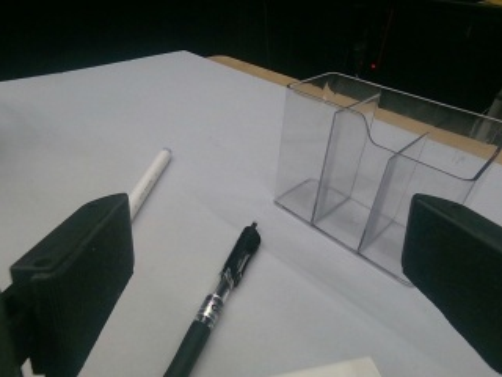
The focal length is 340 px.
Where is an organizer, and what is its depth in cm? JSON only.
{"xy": [352, 153], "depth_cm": 21.7}
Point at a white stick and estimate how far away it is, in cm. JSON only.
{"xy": [138, 193], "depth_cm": 28.2}
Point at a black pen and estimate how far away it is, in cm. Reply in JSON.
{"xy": [192, 344], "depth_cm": 17.5}
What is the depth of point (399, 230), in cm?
21.4
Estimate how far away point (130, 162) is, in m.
0.337
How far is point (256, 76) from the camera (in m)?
0.635
